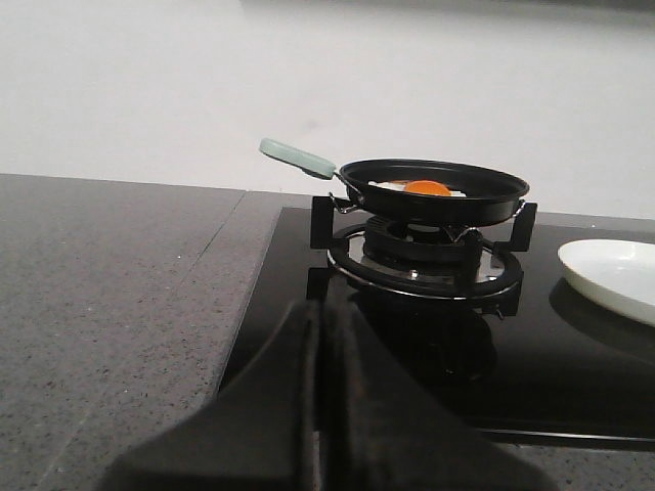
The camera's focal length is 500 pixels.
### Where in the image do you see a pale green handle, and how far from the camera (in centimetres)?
298,158, 40 centimetres

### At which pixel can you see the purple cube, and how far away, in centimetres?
not in view

